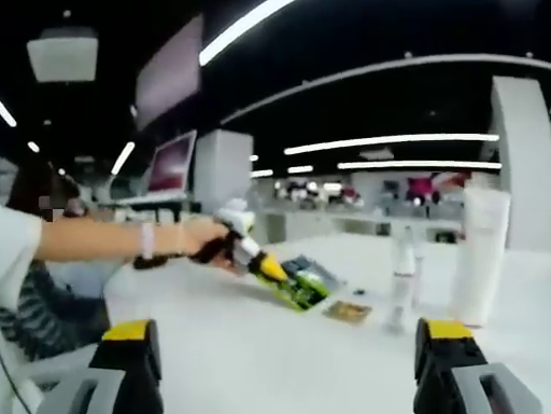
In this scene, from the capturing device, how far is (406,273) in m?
0.233

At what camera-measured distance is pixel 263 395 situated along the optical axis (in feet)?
0.490

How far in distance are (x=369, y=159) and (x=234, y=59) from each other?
384.2cm

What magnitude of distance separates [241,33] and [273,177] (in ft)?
13.905

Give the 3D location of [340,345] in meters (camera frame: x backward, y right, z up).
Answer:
(-0.225, 0.075, -0.162)

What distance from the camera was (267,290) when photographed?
41.1 cm

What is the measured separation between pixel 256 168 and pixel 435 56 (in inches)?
190.83

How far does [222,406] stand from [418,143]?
5.684 metres

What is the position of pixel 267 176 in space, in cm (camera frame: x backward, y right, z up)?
(-585.8, -21.0, 79.0)

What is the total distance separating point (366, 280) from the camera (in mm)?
450

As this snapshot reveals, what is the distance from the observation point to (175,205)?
0.918 m

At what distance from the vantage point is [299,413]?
126 mm

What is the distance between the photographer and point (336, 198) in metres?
5.528

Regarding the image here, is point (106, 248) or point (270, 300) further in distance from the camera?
point (270, 300)

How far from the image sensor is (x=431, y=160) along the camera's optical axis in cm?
427.8

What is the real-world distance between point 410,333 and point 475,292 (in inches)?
4.13

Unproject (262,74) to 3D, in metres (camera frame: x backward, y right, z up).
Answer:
(-3.086, -0.229, 2.020)

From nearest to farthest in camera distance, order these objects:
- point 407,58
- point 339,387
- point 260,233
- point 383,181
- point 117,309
point 339,387 < point 117,309 < point 407,58 < point 260,233 < point 383,181

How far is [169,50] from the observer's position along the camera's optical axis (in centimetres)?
72.2

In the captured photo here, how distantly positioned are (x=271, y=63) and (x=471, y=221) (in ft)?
10.851

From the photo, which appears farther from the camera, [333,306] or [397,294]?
[333,306]

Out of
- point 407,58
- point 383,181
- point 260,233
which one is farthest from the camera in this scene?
point 383,181

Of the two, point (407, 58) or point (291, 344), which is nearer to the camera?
point (291, 344)
